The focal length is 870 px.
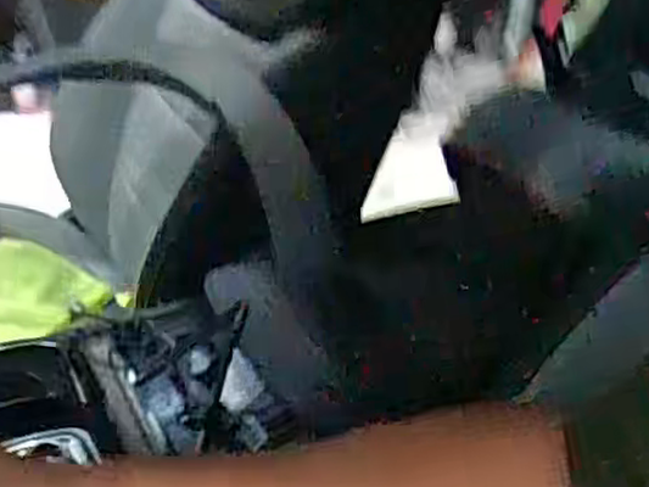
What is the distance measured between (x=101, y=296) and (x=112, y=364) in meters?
0.255

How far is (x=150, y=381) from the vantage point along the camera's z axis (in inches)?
26.49

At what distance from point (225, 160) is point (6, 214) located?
0.526 meters

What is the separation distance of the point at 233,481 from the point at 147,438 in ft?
0.827

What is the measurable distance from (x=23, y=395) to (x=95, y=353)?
2.77 inches

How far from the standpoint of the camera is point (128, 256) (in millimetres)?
1146

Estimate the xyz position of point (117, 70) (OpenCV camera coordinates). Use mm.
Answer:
(-223, -186, 902)

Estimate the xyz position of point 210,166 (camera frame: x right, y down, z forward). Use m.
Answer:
(-0.099, -0.066, 0.739)

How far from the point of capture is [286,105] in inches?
29.05

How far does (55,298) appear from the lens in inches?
35.68

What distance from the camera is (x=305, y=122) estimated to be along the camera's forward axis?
752 mm

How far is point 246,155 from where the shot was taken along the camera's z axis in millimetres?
745

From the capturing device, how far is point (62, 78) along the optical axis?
915mm

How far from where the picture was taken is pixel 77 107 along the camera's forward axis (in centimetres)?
96.0

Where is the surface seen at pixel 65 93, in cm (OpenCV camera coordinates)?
(-29.2, -16.8, 93.5)

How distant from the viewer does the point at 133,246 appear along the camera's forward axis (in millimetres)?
1136
